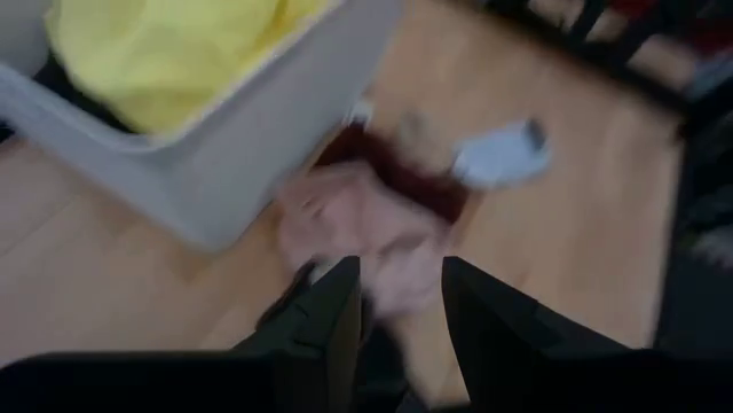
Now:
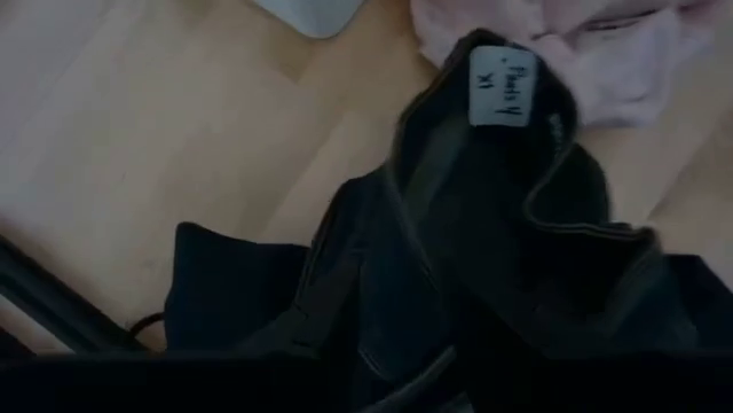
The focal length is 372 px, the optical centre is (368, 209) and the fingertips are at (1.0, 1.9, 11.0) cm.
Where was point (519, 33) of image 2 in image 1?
[342, 256]
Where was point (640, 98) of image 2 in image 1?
[426, 289]
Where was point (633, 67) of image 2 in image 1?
[415, 274]
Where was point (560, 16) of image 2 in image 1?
[372, 241]
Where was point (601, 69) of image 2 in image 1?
[398, 275]
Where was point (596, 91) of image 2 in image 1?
[396, 288]
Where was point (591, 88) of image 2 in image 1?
[392, 287]
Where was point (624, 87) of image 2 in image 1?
[416, 284]
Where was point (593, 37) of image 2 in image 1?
[392, 254]
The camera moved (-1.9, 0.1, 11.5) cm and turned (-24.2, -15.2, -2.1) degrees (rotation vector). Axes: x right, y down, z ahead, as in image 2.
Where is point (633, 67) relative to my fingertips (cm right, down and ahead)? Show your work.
In image 1: (415, 274)
Lens distortion: small
Corrected for the turn = (415, 274) rotated by (24.2, 15.2, 2.1) degrees = (525, 116)
Disparity in x = 525 - 633 = -108 px
Pixels from centre = 525 - 368 = 157 px
Depth = (focal length * move right - pixels from centre * move ahead) / disparity = (372 * (-1.9) - 157 * 11.5) / (-108) = (-706.8 - 1805.5) / (-108) = -2512.3 / (-108) = 23.3 cm
Right of the camera ~ 16.8 cm
Down from the camera ~ -9.0 cm
Offset = (right, down, depth) - fingertips = (16.8, -9.0, 23.3) - (1.0, 1.9, 11.0) = (15.8, -10.9, 12.3) cm
If I closed now, would that point be between the fingertips? no
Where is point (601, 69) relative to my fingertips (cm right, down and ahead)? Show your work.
In image 1: (398, 275)
Lens distortion: small
Corrected for the turn = (398, 275) rotated by (24.2, 15.2, 2.1) degrees = (505, 117)
Disparity in x = 505 - 601 = -96 px
Pixels from centre = 505 - 368 = 137 px
Depth = (focal length * move right - pixels from centre * move ahead) / disparity = (372 * (-1.9) - 137 * 11.5) / (-96) = (-706.8 - 1575.5) / (-96) = -2282.3 / (-96) = 23.8 cm
Right of the camera ~ 15.1 cm
Down from the camera ~ -9.1 cm
Offset = (right, down, depth) - fingertips = (15.1, -9.1, 23.8) - (1.0, 1.9, 11.0) = (14.1, -11.0, 12.8) cm
If I closed now, would that point be between the fingertips? no
